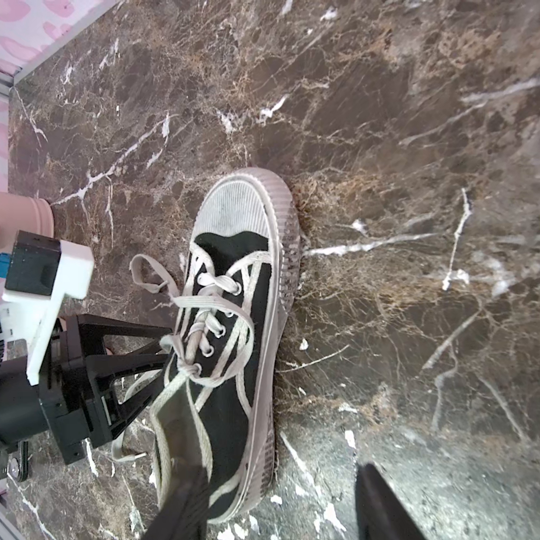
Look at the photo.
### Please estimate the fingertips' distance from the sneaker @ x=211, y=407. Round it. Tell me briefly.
My estimate: 13 cm.

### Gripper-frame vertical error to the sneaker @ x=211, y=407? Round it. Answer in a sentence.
The gripper should go 7 cm down.

